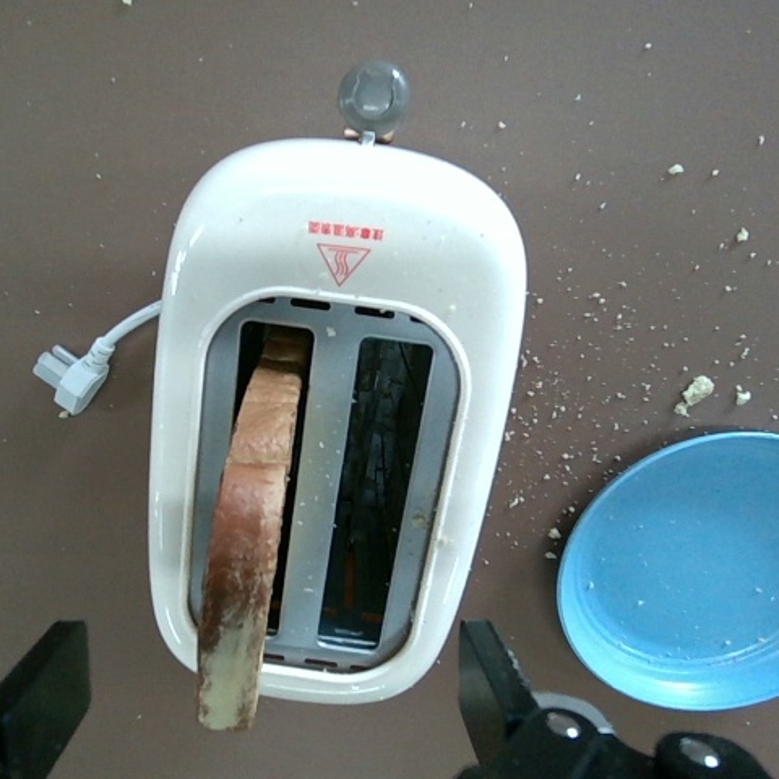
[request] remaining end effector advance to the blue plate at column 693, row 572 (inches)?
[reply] Approximately 9.2 in
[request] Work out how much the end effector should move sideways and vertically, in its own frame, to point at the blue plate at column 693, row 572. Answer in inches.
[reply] 10.0 in to the right / 2.8 in down
